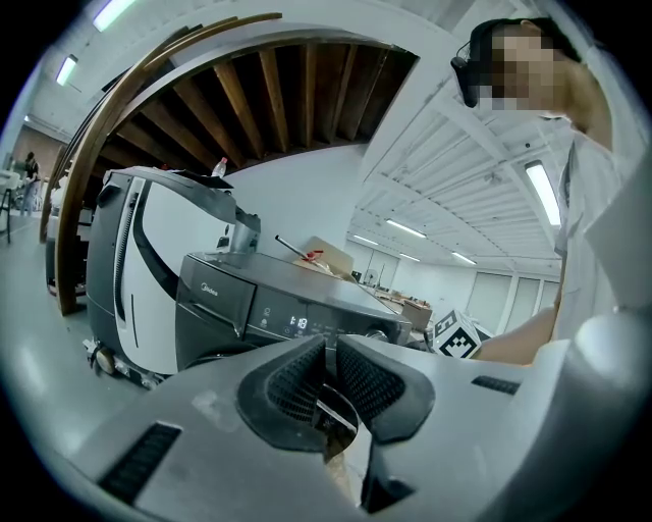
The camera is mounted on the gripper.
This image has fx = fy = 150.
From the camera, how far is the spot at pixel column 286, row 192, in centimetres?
163.9 centimetres, roughly.
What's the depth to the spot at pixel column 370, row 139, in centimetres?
About 154.0 centimetres.
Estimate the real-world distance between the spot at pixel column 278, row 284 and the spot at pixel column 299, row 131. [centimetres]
About 166.2 centimetres.
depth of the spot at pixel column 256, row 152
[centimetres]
Close to 132.5 centimetres.
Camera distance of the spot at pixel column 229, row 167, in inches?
Close to 56.2 inches.
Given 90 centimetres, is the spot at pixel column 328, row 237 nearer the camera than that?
no
